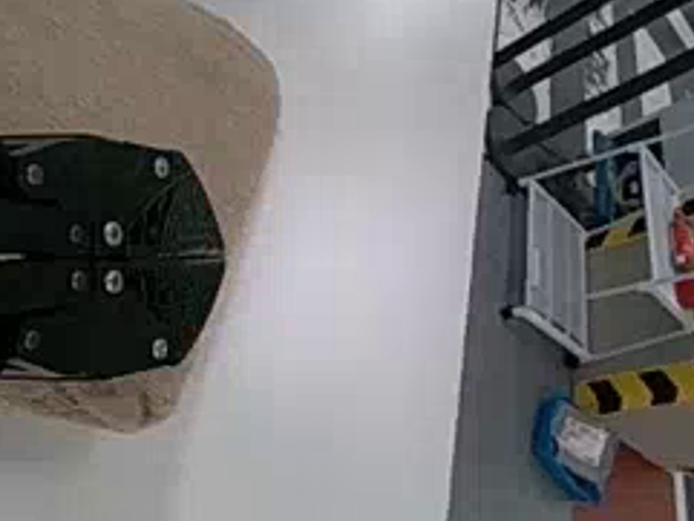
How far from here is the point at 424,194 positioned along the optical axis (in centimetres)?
43.3

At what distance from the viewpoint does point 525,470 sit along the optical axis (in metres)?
1.788

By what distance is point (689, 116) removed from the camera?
2268 mm

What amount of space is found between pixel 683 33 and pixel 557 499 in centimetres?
515.3

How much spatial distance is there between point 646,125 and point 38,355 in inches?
106.21

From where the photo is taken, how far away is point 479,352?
180.6 centimetres

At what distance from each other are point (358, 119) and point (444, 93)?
117 mm

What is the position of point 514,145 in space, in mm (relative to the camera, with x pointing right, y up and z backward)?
(595, 409, -2157)

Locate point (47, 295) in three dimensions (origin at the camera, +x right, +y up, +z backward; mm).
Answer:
(-60, -7, -136)

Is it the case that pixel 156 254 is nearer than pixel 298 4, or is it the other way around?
pixel 156 254

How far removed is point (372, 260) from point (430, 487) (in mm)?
136

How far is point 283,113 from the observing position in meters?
0.363

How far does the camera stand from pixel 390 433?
1.134 ft

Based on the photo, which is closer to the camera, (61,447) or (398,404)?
(61,447)

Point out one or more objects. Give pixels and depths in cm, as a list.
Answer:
- towel (73, 33): 26.5 cm

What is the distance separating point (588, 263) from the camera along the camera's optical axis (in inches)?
89.93

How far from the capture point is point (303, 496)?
298 mm

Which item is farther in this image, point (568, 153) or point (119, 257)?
point (568, 153)
